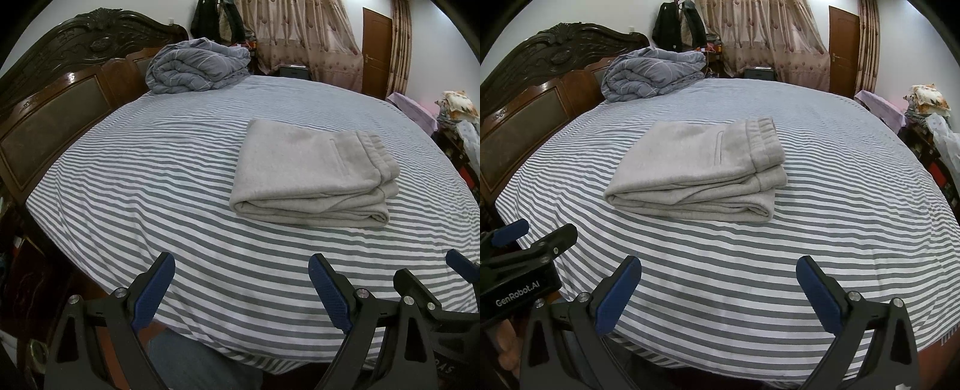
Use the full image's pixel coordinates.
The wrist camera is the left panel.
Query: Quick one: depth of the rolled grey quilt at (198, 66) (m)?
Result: It's 0.770 m away.
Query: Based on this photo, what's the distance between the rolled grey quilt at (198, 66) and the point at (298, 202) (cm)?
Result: 94.3 cm
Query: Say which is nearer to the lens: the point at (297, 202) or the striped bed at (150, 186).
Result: The point at (297, 202), by the look of it.
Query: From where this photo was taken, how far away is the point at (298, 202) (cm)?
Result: 25.2 cm from the camera.
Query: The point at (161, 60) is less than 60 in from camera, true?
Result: Yes.
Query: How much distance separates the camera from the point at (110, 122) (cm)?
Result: 67.0 cm.
